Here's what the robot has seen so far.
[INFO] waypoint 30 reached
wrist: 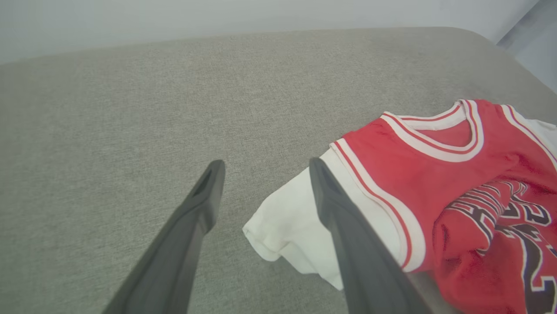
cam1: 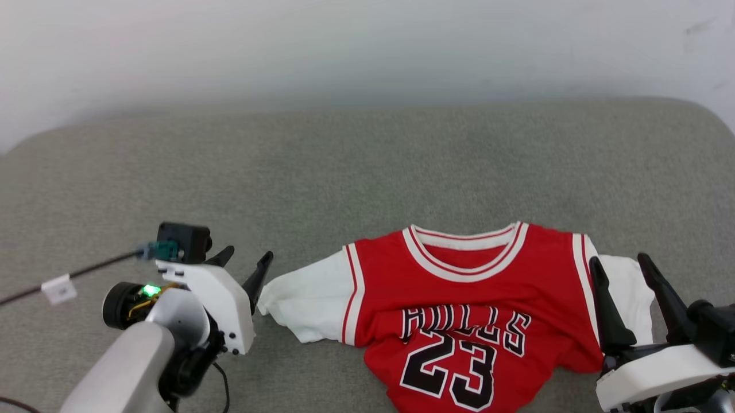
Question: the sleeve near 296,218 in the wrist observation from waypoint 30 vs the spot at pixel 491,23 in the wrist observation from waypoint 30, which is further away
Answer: The spot at pixel 491,23 in the wrist observation from waypoint 30

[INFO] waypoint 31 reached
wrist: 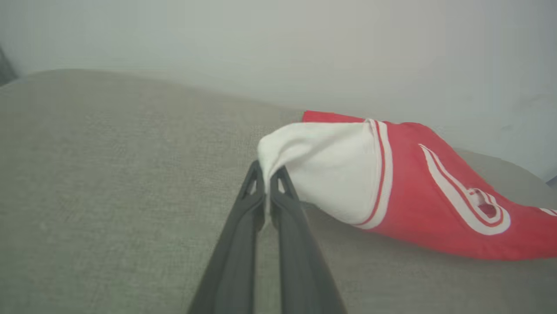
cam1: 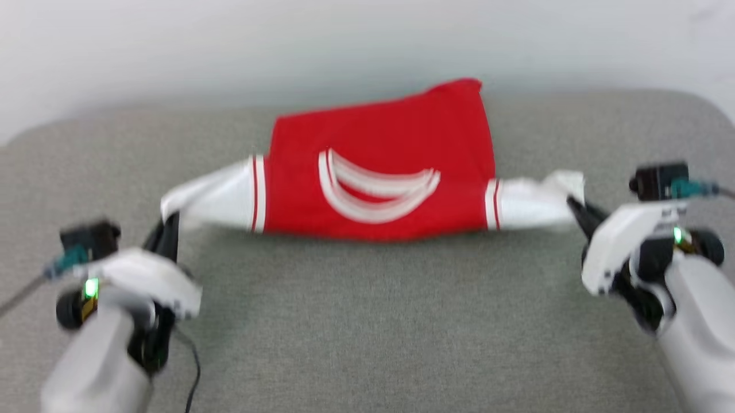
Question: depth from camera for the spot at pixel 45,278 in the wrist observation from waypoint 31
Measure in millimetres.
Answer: 129 millimeters

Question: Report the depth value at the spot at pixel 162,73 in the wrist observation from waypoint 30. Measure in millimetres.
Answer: 280 millimeters

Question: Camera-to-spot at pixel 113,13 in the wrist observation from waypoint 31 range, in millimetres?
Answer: 425 millimeters

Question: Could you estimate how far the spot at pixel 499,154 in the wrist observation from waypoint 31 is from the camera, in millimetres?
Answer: 709 millimeters

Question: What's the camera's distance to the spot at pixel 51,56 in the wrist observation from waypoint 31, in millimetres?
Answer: 476 millimeters

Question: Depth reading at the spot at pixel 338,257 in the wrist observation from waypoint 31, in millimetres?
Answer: 192 millimeters

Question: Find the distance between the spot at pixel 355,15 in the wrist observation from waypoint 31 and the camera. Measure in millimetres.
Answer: 440 millimeters

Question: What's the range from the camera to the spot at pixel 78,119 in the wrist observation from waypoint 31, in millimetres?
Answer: 240 millimeters

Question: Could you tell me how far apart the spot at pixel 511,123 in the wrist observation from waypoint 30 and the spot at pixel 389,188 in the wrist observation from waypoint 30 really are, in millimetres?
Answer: 233 millimeters

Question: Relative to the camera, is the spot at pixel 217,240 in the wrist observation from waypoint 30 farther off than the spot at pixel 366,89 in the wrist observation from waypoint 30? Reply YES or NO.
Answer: NO

